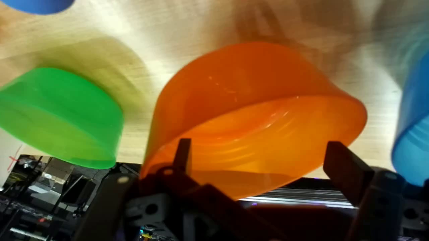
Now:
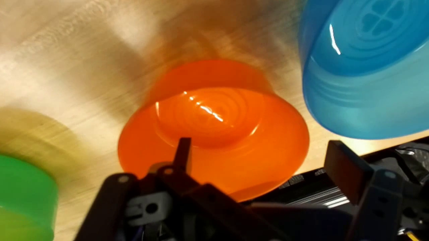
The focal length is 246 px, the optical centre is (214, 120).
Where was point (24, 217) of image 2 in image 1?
[98, 144]
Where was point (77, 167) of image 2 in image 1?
[147, 109]
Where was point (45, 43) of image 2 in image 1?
out of view
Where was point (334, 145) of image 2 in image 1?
on the gripper
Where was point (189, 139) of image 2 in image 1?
on the gripper
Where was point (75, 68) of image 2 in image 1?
[186, 21]
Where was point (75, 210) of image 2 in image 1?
[130, 141]
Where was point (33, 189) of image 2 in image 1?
[107, 120]
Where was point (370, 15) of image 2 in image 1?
out of view
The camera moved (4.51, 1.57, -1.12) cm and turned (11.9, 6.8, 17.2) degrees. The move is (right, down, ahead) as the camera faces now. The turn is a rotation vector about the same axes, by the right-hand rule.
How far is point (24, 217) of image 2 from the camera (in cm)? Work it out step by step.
Same point in image 1: (98, 144)
Lens distortion: small
Without the rotation = (98, 144) rotated by (-11.9, -6.8, -17.2) degrees = (74, 243)
Shift in x = 74 - 24 = 50 px
Pixels from centre = 74 - 214 = -140 px
Depth = (focal length * move right - pixels from centre * move ahead) / shift = (246 * 4.51 - (-140) * (-1.12)) / 50 = (1109.46 - 156.8) / 50 = 952.66 / 50 = 19.1 cm
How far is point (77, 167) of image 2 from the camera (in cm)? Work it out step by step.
Same point in image 1: (147, 109)
Lens distortion: small
Without the rotation = (147, 109) rotated by (-11.9, -6.8, -17.2) degrees = (121, 187)
Shift in x = 121 - 77 = 44 px
Pixels from centre = 121 - 214 = -93 px
Depth = (focal length * move right - pixels from centre * move ahead) / shift = (246 * 4.51 - (-93) * (-1.12)) / 44 = (1109.46 - 104.16) / 44 = 1005.3 / 44 = 22.8 cm
